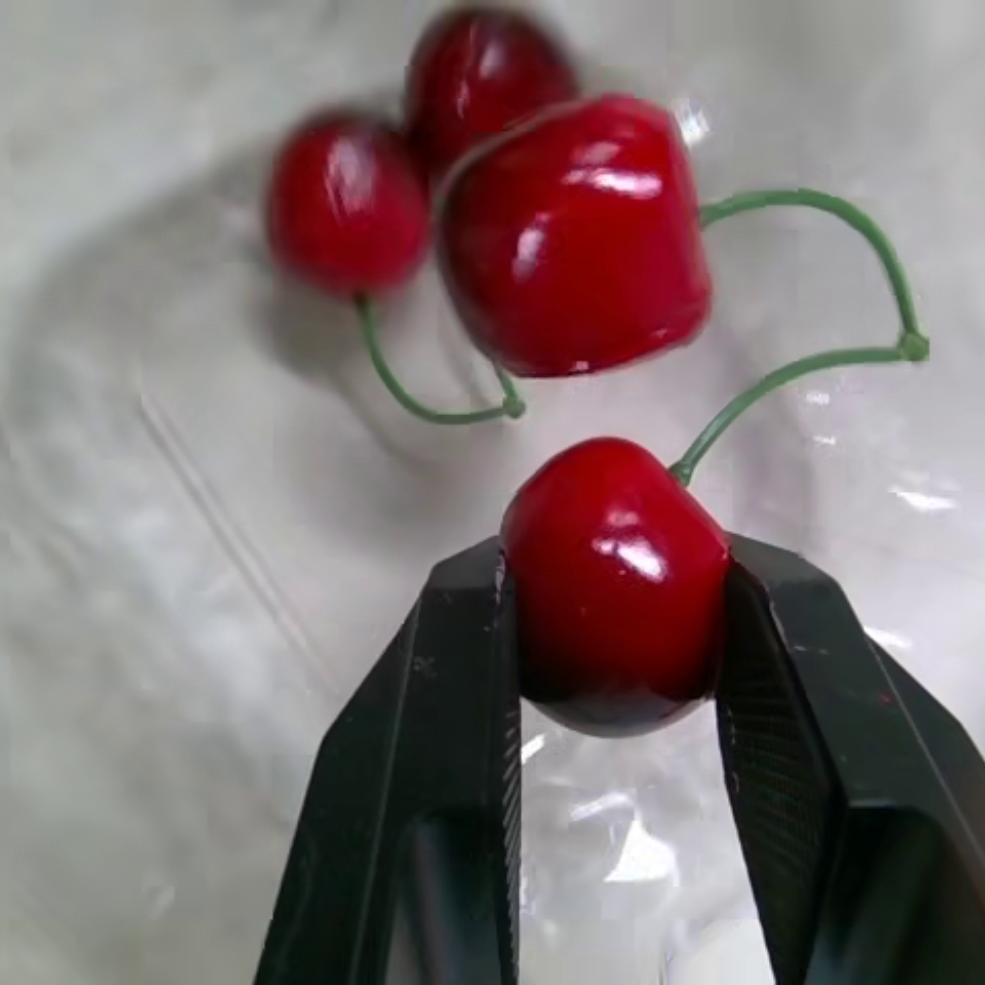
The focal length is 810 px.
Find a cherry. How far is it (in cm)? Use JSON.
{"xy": [614, 555], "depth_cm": 8.2}
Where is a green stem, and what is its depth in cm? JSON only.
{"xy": [516, 405], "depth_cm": 15.5}
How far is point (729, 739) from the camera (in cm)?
8.5
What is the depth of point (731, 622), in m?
0.084
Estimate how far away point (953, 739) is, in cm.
6.3
